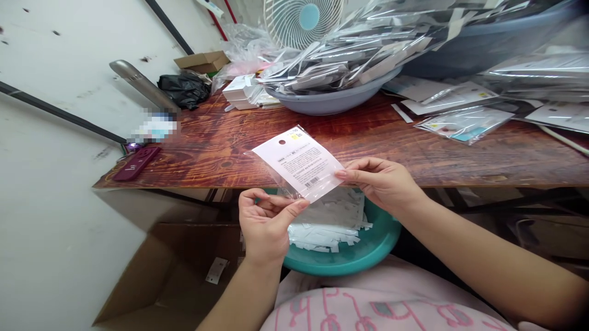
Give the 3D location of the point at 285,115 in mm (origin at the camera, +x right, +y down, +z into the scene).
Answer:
(-6, -213, 465)

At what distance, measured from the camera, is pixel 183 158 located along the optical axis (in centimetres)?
44.6

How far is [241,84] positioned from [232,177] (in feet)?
1.43

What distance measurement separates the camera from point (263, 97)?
21.21 inches

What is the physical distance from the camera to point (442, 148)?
0.28 meters

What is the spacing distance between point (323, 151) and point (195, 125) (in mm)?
567

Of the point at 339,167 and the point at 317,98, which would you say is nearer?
the point at 339,167

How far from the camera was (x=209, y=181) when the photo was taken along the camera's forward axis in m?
0.35

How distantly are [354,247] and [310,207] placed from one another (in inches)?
5.43

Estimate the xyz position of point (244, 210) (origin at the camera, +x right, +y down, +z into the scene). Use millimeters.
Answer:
(-59, 82, 199)

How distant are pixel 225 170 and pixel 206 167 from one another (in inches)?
2.60

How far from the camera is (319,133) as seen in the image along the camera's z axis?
0.38 metres

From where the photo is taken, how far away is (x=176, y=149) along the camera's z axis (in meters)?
0.48

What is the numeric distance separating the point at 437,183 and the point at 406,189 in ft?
0.40

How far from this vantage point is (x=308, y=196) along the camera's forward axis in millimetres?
200

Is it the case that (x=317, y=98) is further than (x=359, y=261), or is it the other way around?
(x=317, y=98)

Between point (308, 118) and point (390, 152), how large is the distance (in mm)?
249

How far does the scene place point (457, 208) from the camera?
64.5 centimetres

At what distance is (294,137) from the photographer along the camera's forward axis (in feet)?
0.70

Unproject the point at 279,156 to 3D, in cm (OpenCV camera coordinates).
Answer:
(-1.2, -1.6, 19.9)
